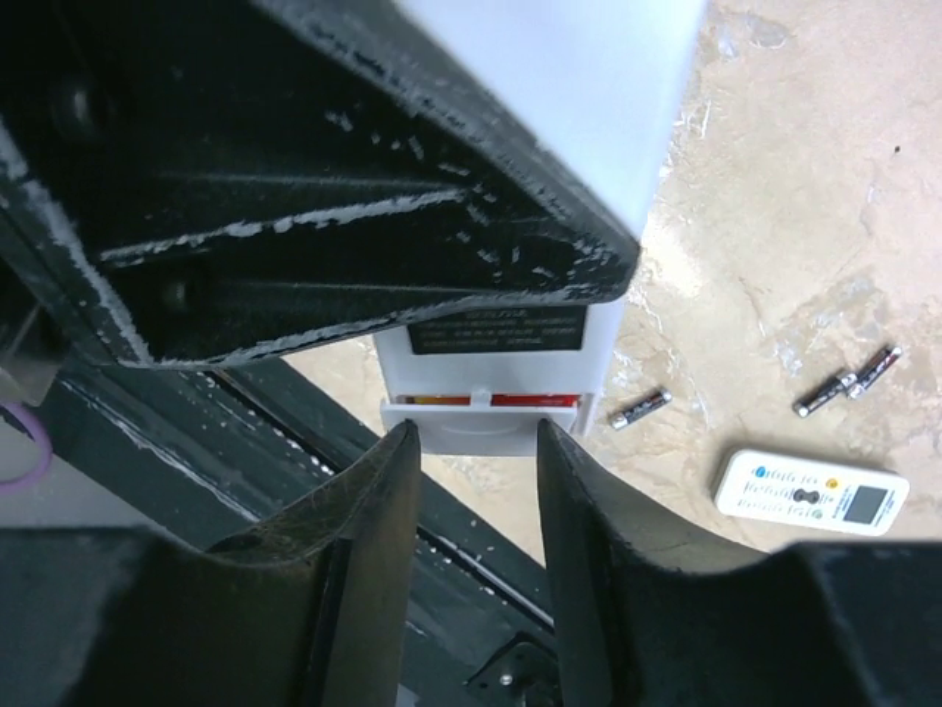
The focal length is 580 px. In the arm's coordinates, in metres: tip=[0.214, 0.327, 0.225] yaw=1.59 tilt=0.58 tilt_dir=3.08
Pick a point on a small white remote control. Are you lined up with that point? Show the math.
Small white remote control: pixel (763, 485)
Spot straight below the gripper: (477, 432)
Offset right in the picture ≈ 0.201 m
Offset up in the picture ≈ -0.131 m
Picture right, in the arm's axes = (cos(yaw), sin(yaw)) = (cos(1.59), sin(1.59)) = (-0.019, 1.000)
Picture up, in the arm's axes = (-sin(yaw), cos(yaw)) = (-1.000, -0.019)
Move = offset right · picture right + offset up · picture up = 0.201 · (-0.019, 1.000) + (-0.131) · (-1.000, -0.019) = (0.127, 0.203) m
Target = tip + move = (0.214, 0.327) + (0.127, 0.203) = (0.341, 0.530) m
Length of the move = √(0.127² + 0.203²) = 0.239 m
Lined up (within 0.02 m)? 0.239 ≥ 0.02, so no
